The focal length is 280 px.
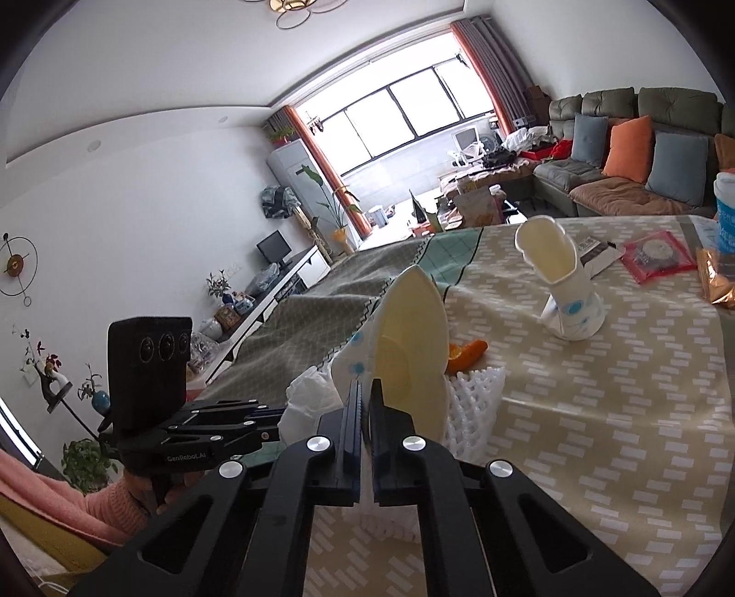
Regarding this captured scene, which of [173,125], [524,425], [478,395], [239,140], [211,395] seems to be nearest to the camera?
[524,425]

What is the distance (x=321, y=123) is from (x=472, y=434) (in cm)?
542.9

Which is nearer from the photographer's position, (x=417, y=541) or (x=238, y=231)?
(x=417, y=541)

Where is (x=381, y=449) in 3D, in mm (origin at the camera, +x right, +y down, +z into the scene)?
(6, 39, 77)

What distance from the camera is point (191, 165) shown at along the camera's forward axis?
2.138 metres

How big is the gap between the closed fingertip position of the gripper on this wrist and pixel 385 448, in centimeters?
5.3

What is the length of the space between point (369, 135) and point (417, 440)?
208.29 inches

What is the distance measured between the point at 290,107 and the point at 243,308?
2.970 m

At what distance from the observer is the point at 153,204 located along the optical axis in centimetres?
173.9

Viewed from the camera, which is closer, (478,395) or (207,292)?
(478,395)

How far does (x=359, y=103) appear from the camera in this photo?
3919mm

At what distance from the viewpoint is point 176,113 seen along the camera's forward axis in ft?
5.383

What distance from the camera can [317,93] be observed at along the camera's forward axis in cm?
302.6

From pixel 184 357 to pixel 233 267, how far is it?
8.150ft

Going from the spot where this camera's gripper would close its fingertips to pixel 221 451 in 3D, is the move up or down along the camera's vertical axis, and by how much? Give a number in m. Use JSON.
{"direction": "down", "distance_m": 0.039}

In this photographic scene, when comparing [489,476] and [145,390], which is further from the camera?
[145,390]

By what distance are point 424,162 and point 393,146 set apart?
62.5 centimetres

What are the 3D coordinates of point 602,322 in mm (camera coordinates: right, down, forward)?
(171, 4, 148)

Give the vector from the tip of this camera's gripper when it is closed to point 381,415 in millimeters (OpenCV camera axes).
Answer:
(5, -2, -36)

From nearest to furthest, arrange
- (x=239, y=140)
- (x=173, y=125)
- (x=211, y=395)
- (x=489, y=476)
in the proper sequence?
(x=489, y=476)
(x=211, y=395)
(x=173, y=125)
(x=239, y=140)

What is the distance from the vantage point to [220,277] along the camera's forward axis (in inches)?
85.98

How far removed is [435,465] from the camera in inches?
2.61

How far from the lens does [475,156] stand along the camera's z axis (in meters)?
3.223

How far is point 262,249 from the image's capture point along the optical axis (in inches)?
106.13

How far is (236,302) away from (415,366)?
2285mm

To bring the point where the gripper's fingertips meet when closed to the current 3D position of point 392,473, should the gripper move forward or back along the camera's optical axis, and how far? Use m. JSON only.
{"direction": "back", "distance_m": 0.061}

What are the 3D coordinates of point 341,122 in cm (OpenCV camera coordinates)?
(-38.1, -346.2, 417.2)
